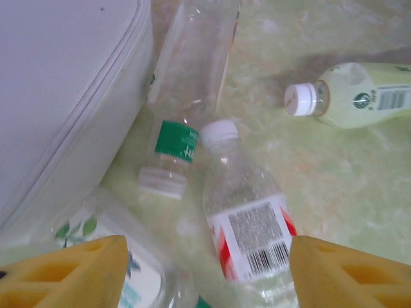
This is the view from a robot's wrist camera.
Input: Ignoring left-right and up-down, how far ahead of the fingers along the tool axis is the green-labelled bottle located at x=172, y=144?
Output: Around 10.8 cm to go.
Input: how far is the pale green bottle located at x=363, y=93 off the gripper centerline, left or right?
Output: Estimate: 13.3 cm to the right.
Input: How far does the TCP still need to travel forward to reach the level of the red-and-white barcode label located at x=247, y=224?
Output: Estimated 6.1 cm.
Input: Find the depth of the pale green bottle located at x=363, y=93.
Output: Roughly 21.7 cm.
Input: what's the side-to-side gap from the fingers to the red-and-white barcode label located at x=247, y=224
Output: Best guess: 2.7 cm to the right.
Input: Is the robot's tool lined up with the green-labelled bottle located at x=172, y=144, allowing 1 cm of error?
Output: No.
